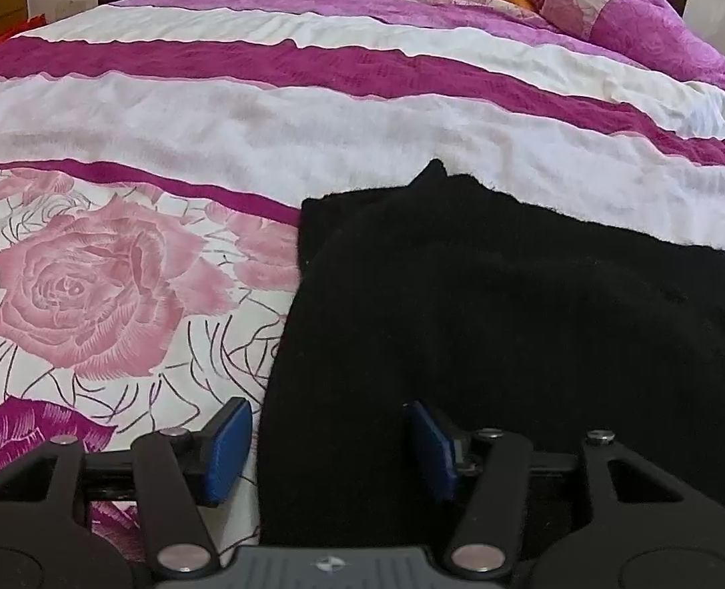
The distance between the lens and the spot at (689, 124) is five hundred sixty-seven millimetres.
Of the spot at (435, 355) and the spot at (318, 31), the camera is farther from the spot at (318, 31).
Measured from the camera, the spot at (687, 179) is three hundred sixty-seven millimetres away.
